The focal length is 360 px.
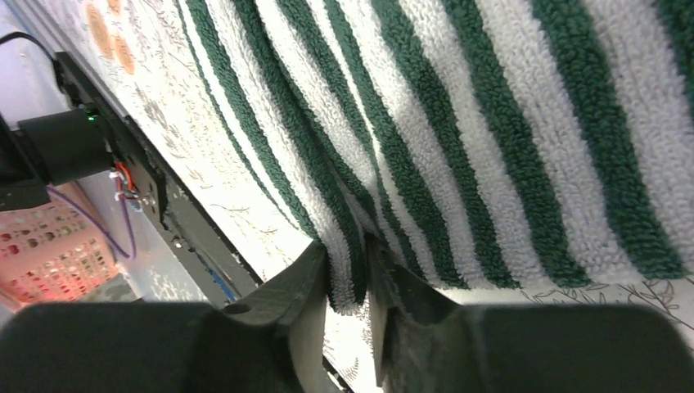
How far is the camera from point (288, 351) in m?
0.06

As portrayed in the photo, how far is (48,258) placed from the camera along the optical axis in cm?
58.4

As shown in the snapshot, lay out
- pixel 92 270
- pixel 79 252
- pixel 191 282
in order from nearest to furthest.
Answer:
1. pixel 191 282
2. pixel 79 252
3. pixel 92 270

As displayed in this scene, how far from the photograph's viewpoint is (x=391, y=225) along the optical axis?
128mm

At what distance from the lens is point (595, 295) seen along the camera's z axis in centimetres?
10.1

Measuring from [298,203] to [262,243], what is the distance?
12.0 centimetres

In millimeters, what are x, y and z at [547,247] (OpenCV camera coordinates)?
(51, 12, 92)

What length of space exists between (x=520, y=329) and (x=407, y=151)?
0.260 feet

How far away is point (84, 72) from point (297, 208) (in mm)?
358

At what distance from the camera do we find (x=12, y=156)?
284 millimetres

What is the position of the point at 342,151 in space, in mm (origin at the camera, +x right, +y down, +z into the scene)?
(-3, -17, 123)

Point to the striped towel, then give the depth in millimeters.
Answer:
[491,122], 86 millimeters

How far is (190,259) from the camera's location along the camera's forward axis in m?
0.35

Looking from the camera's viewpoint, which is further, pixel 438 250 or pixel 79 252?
pixel 79 252

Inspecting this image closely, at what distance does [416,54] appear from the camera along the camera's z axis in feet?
0.30

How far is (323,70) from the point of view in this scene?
4.32 inches

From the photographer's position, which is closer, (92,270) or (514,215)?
(514,215)
